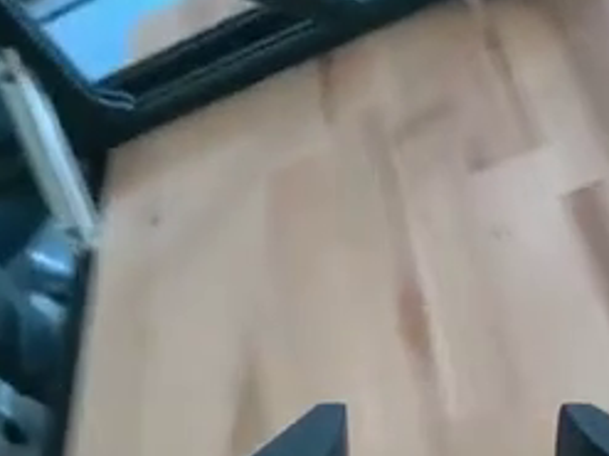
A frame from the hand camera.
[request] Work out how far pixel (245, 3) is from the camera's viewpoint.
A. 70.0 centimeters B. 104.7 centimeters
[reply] A.
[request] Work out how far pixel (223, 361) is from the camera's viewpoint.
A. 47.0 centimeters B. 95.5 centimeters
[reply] A.
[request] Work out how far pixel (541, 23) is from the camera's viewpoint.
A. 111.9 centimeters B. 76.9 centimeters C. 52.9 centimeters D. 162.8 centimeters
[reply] C.
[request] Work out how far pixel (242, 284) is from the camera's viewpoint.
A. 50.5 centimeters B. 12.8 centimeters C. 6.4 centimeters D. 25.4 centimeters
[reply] A.
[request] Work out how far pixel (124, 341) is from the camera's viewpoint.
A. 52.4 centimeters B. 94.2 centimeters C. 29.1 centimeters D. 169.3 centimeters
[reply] A.
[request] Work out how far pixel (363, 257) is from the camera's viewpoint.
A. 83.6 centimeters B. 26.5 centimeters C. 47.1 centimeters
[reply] C.
